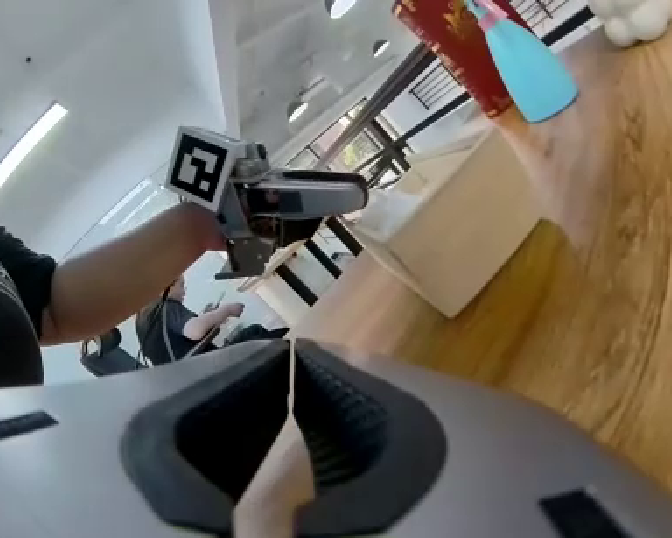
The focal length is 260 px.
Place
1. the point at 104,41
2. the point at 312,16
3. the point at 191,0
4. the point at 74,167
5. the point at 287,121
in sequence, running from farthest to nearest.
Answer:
the point at 287,121
the point at 312,16
the point at 74,167
the point at 104,41
the point at 191,0

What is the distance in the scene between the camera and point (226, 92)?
6.814ft

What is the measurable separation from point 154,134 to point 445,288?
3.679m

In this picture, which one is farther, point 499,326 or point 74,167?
point 74,167

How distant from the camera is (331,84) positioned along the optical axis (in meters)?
5.187

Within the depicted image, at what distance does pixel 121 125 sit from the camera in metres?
2.345

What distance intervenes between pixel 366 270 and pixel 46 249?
4257mm

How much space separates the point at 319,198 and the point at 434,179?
150 mm

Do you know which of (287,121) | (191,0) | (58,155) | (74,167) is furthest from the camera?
(287,121)

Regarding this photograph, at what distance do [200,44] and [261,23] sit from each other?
6.670 feet

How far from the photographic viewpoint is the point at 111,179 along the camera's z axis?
243.1cm

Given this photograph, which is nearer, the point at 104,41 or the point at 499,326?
the point at 499,326

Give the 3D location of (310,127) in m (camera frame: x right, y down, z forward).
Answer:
(-0.489, -3.107, 5.232)

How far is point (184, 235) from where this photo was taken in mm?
242

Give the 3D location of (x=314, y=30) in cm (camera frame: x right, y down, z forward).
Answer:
(-23.0, -428.8, 358.3)

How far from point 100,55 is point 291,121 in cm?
396.4

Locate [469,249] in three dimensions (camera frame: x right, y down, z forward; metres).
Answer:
(0.093, -0.011, 0.180)

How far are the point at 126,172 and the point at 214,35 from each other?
2.195 meters

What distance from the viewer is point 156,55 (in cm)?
205.7

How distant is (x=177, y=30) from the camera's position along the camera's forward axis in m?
1.580

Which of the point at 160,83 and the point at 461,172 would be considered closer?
the point at 461,172

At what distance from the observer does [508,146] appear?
6.53 inches

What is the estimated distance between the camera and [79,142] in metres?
2.069
